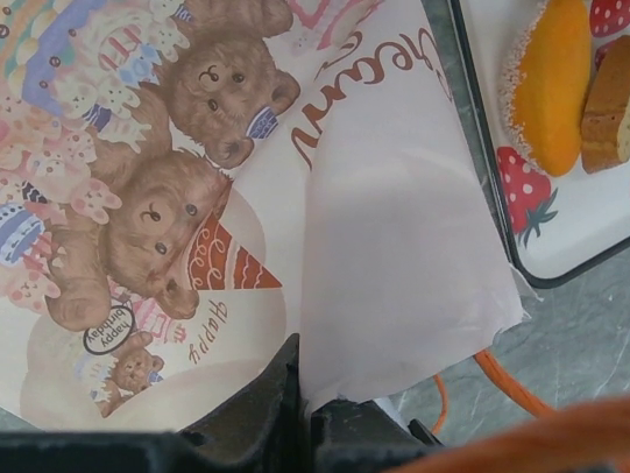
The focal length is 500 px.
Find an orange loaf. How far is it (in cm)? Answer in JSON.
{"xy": [546, 70], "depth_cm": 32.1}
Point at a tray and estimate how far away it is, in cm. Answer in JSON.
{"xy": [577, 216], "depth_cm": 42.5}
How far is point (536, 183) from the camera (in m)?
0.402
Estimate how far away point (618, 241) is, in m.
0.443
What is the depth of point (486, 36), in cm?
35.2
